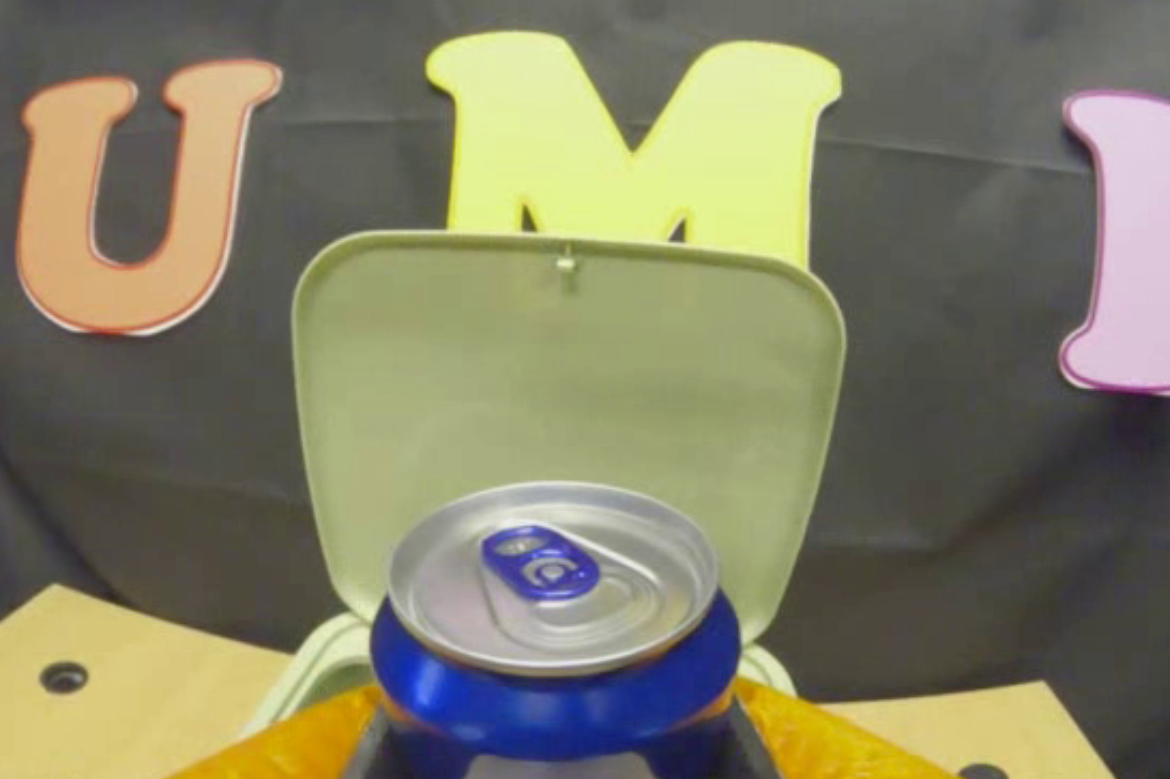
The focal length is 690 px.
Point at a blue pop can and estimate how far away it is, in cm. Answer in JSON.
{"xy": [559, 642], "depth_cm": 9.7}
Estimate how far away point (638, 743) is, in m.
0.091
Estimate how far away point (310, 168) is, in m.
0.537
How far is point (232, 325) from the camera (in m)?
0.558
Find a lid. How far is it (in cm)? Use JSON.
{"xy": [522, 357], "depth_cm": 22.8}
